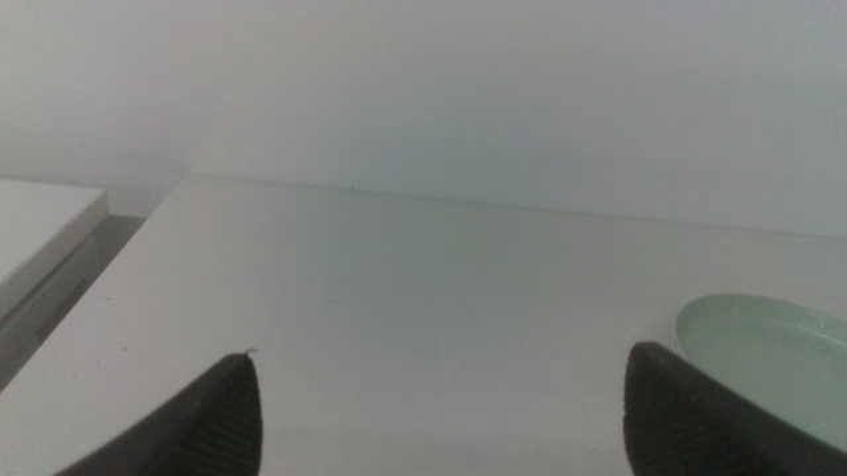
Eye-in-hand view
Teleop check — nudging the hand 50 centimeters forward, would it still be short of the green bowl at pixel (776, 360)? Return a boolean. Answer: false
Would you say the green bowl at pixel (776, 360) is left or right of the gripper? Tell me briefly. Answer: To line up with the green bowl at pixel (776, 360), the gripper must shift right.
